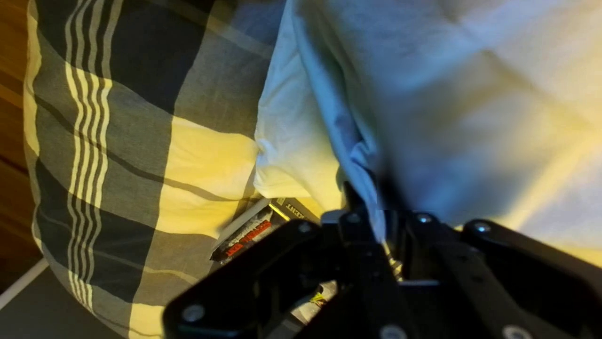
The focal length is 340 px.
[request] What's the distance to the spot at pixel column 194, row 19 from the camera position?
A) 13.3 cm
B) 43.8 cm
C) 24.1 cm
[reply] C)
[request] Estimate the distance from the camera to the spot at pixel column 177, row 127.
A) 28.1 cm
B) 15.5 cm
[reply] A)
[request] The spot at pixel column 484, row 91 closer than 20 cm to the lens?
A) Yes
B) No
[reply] A)
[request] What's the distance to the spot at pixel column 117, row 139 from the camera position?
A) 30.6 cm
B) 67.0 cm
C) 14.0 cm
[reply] A)
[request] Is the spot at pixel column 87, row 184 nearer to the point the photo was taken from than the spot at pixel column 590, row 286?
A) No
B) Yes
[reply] A)
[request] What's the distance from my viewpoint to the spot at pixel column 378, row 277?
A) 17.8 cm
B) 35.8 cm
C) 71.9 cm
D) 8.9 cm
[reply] D)
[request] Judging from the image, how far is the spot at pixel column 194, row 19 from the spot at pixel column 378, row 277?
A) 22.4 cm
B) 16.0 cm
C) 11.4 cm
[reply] A)
